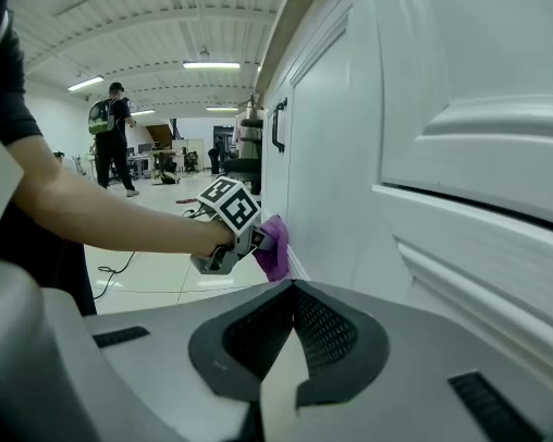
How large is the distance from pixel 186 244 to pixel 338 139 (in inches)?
10.37

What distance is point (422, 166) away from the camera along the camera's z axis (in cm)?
7.3

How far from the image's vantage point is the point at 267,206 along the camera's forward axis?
0.62 m

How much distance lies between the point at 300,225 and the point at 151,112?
747.0cm

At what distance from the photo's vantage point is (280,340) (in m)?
0.10

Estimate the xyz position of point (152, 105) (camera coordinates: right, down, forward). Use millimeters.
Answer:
(-4629, -4006, 4414)

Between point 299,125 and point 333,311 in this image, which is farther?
point 299,125

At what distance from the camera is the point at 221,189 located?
0.874 feet

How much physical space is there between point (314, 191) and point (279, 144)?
192mm

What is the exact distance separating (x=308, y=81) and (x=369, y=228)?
25.6cm

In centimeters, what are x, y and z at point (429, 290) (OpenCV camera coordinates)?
(9.5, 4.8, 7.7)

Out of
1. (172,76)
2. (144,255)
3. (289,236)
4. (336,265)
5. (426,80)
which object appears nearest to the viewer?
(426,80)

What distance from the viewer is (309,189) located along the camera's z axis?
9.72 inches

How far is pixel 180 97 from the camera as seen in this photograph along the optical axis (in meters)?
4.22

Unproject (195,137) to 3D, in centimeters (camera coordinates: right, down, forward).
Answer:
(-278.4, -271.2, 486.5)

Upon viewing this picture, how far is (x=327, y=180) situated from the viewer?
0.19m

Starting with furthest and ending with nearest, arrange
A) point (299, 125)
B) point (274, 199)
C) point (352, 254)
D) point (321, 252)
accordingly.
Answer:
1. point (274, 199)
2. point (299, 125)
3. point (321, 252)
4. point (352, 254)

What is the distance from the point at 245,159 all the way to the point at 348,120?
0.81m

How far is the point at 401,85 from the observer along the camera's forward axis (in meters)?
0.07

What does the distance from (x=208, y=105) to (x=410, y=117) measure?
6228 mm

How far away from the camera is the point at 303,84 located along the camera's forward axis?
23.5cm

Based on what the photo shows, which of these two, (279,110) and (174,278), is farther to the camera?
(174,278)

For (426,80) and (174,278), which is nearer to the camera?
(426,80)
